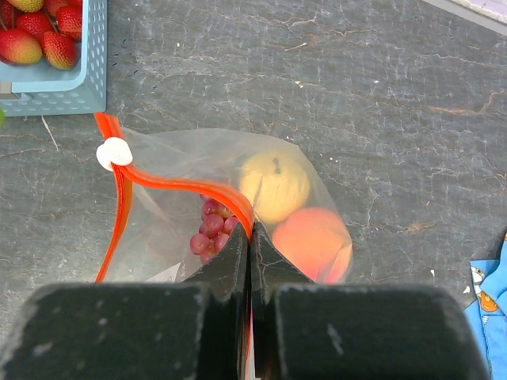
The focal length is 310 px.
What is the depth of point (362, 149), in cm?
39.6
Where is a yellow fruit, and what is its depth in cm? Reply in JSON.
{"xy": [273, 180], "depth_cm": 36.9}
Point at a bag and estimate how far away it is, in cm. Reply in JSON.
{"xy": [168, 218], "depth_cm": 35.1}
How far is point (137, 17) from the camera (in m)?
0.400
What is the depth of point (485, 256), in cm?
38.5
